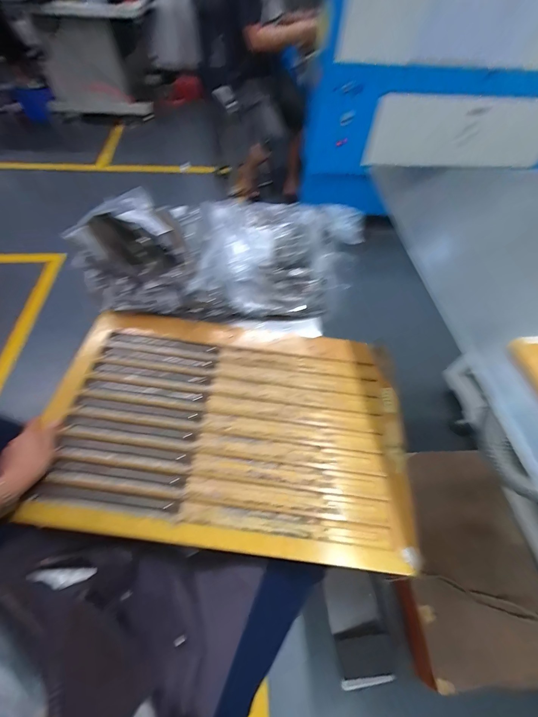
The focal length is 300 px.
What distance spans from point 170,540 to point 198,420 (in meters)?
0.203

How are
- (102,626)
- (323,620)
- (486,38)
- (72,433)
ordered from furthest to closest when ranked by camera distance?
(486,38) > (323,620) > (72,433) > (102,626)

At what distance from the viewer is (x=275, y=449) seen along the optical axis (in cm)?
56.5

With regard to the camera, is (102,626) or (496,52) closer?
(102,626)

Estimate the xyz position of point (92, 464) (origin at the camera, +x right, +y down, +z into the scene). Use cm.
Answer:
(-32.0, 19.3, 54.2)

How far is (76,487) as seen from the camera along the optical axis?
51.9cm

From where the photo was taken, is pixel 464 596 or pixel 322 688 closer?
pixel 464 596

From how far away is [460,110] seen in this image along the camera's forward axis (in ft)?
5.077

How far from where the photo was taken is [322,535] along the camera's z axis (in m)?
0.491

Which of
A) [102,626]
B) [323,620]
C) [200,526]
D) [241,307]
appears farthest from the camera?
[323,620]

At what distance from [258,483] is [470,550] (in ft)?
2.660

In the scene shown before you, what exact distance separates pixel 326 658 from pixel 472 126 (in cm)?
254.8

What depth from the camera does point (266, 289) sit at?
0.761 metres

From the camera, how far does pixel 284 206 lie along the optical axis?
0.800 m

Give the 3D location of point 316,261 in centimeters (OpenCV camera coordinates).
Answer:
(12.0, -24.6, 75.8)

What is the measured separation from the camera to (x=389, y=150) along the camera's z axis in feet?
5.452

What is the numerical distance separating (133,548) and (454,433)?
4.207 ft

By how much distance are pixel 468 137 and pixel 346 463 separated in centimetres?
204.7

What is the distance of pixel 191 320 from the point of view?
2.385ft

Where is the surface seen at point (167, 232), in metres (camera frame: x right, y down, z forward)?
(-0.221, -0.274, 0.650)

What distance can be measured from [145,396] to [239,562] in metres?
0.352

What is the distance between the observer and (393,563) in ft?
1.535

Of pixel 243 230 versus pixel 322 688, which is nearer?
pixel 243 230
